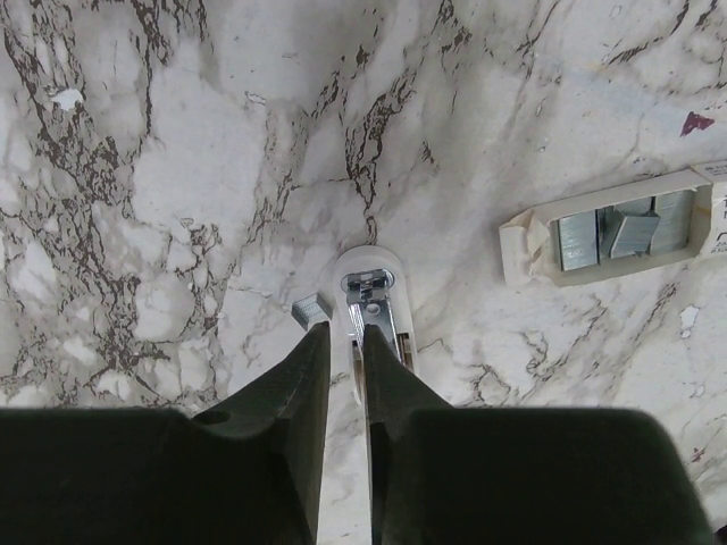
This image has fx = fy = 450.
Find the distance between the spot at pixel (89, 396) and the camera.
The depth of the spot at pixel (89, 396) is 21.5 cm.

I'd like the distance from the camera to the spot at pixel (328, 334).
From the viewpoint of this photo, the spot at pixel (328, 334) is 17.5 cm away.

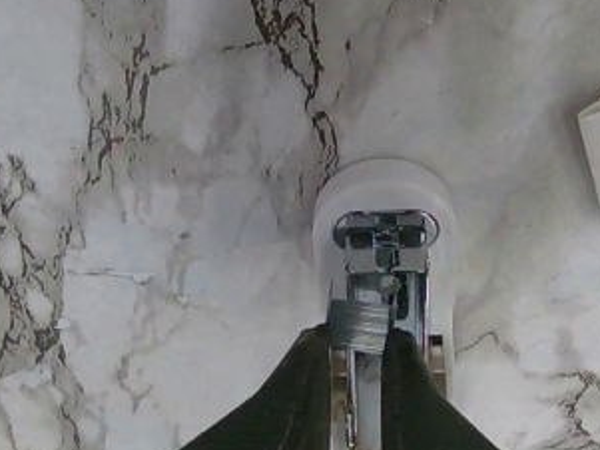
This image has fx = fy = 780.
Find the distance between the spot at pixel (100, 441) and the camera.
The depth of the spot at pixel (100, 441) is 20.1 cm.

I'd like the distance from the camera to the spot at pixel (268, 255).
From the viewpoint of this photo, the spot at pixel (268, 255) is 16.1 cm away.

